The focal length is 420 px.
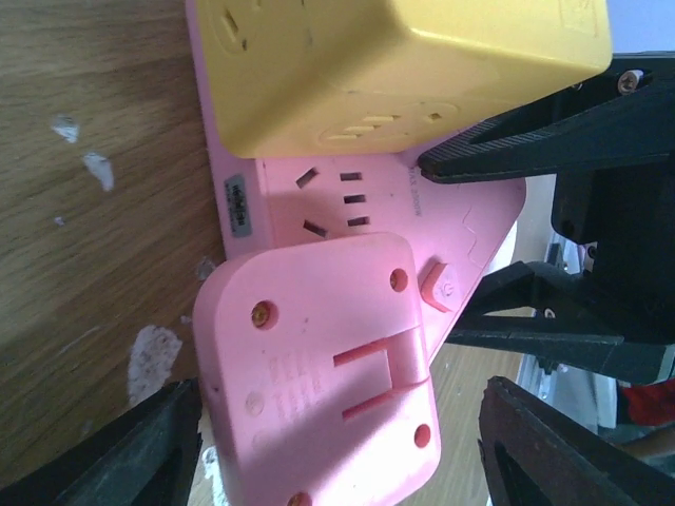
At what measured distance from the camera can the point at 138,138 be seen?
4.21 inches

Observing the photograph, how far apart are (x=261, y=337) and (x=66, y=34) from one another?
0.08 meters

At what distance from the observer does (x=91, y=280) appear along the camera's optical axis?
96 mm

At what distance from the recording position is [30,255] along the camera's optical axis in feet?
0.28

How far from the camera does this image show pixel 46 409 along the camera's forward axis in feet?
0.29

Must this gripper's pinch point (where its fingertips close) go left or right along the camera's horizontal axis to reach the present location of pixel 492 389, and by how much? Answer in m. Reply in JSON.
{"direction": "right", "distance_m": 0.032}

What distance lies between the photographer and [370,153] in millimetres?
117

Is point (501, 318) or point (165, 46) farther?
point (501, 318)

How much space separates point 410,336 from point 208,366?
49 mm

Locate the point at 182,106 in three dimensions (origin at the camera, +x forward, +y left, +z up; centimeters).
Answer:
(11.8, 4.4, 4.3)

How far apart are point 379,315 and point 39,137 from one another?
8.5 cm

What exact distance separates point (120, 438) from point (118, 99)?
8.0 cm

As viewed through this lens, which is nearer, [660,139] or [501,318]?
[660,139]

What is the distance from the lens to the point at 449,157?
0.392ft

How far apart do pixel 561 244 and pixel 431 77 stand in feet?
2.04

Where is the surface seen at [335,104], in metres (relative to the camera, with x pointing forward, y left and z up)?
(0.071, 0.000, 0.026)

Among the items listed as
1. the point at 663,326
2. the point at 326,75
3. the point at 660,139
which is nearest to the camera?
the point at 326,75

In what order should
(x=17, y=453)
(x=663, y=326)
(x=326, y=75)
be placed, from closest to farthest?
(x=326, y=75) → (x=17, y=453) → (x=663, y=326)

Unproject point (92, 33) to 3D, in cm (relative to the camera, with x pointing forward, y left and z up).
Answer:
(9.9, 5.9, 5.4)

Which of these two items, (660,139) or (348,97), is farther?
(660,139)

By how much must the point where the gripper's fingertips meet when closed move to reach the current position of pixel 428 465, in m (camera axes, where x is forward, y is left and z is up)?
(0.008, -0.023, -0.018)

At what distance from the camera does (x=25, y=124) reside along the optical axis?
3.43 inches

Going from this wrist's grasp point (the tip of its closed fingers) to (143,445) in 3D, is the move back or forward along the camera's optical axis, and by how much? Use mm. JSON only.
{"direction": "back", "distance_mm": 27}

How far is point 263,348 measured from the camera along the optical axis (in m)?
0.08

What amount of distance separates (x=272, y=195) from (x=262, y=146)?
0.049 feet

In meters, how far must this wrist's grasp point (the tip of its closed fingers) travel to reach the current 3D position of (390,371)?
0.01

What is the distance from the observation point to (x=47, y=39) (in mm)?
91
